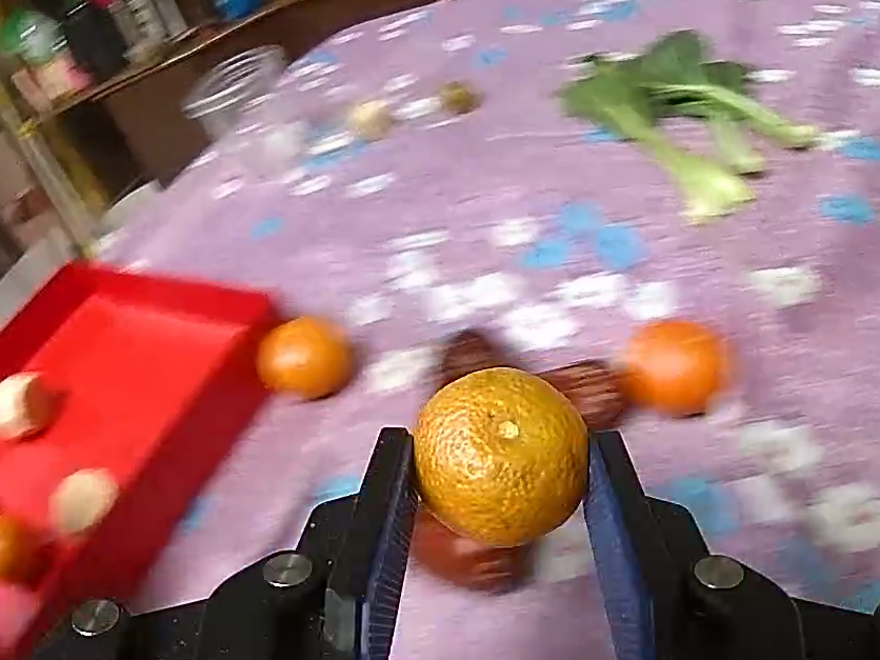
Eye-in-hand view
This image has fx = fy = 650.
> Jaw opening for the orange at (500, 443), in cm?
approximately 3.0 cm
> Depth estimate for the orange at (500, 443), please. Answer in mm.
approximately 107 mm
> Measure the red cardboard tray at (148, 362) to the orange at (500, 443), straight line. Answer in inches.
approximately 11.5 in
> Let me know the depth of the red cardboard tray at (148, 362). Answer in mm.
approximately 324 mm
